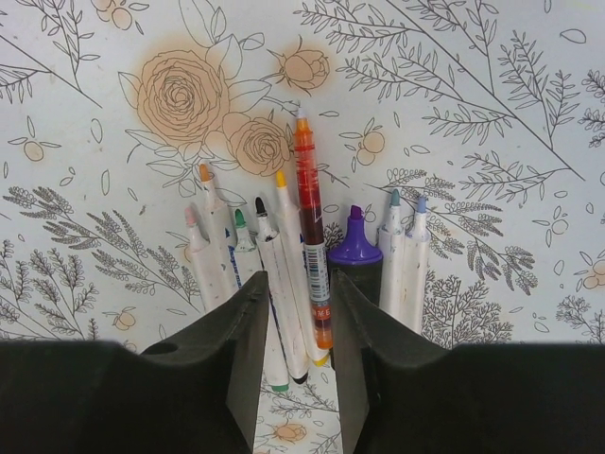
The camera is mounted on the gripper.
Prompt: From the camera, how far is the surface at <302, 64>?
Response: ~15.9 cm

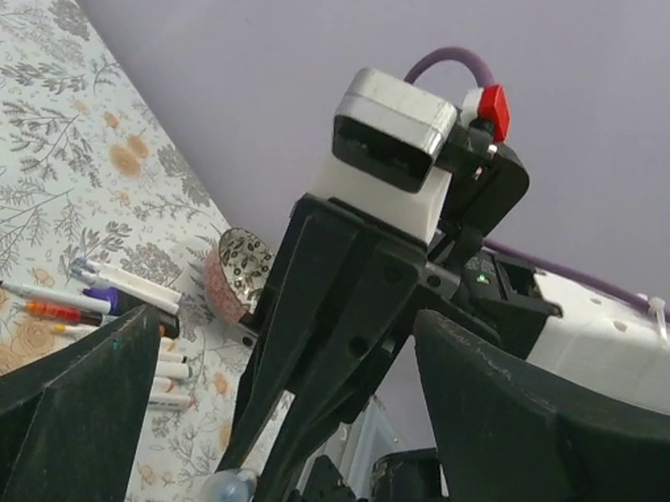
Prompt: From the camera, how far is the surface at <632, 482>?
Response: ~5.8 cm

